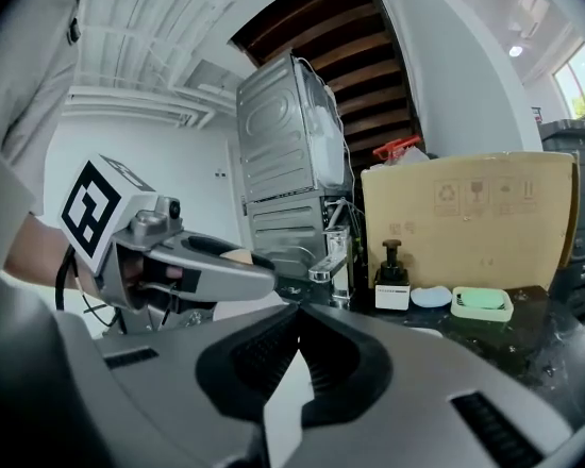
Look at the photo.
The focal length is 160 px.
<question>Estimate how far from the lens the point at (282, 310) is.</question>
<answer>~10.0 cm.</answer>
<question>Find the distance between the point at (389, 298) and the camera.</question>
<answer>~26.7 cm.</answer>
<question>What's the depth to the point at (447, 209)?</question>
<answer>~22.5 cm.</answer>
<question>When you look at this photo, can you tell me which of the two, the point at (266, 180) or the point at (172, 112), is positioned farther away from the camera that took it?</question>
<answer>The point at (172, 112).</answer>
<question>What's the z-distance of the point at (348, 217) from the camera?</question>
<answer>~89.2 cm.</answer>
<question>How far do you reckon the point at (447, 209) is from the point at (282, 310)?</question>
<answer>~33.6 cm.</answer>
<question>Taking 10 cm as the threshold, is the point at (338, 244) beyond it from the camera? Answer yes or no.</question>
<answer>Yes.</answer>
